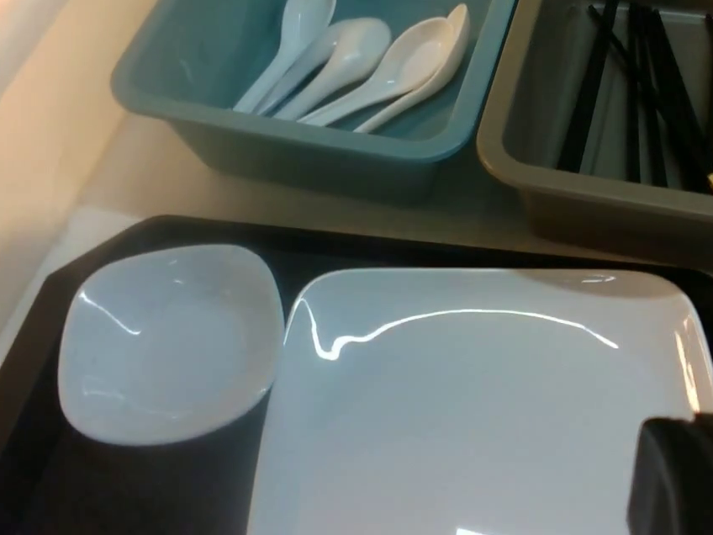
**Question:** how far away is the point at (197, 452) from the camera in this shot
**Answer:** About 43.3 centimeters

**Question:** Please report how much more distance separates the camera from the point at (195, 221) than from the point at (382, 328).
**Answer:** About 6.9 centimeters

**Question:** How far away from the viewer does the point at (583, 462) sit?
**Answer:** About 39.0 centimeters

